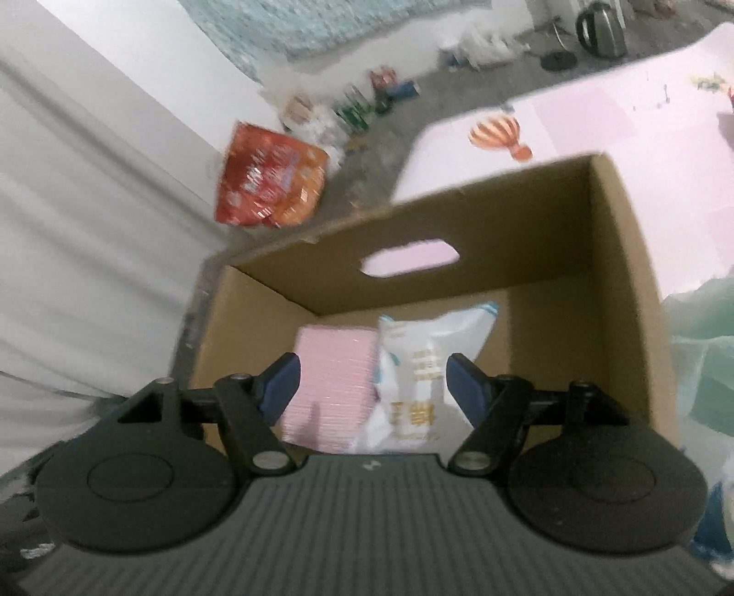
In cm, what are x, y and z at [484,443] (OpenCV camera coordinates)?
(2.2, 3.3, 6.1)

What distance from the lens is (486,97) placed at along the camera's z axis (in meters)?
1.092

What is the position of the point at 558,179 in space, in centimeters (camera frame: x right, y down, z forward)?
(9.2, -5.1, 14.6)

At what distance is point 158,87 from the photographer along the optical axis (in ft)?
3.040

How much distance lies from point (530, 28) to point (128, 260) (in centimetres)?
196.1

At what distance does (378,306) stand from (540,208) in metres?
0.171

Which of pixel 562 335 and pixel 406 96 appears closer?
pixel 562 335

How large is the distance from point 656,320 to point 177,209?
1.536 m

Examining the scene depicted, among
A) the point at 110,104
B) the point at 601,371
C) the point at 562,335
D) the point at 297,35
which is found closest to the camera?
the point at 601,371

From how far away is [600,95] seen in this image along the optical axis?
273mm

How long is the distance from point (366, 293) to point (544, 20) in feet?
5.381

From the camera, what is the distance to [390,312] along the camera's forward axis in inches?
11.61

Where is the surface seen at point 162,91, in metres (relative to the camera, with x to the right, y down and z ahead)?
(-0.773, -0.700, 0.941)

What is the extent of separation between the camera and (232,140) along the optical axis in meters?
1.123

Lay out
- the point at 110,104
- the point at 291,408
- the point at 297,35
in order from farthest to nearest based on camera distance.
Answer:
1. the point at 297,35
2. the point at 110,104
3. the point at 291,408

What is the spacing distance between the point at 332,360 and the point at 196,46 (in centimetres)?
160.6

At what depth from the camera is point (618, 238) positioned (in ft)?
0.378

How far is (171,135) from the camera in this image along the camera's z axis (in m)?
1.047

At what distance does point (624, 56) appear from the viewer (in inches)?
30.88

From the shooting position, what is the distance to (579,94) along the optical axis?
0.290 m

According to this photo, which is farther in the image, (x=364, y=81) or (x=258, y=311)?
(x=364, y=81)

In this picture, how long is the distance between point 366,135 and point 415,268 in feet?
4.399

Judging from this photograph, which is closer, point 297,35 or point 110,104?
point 110,104
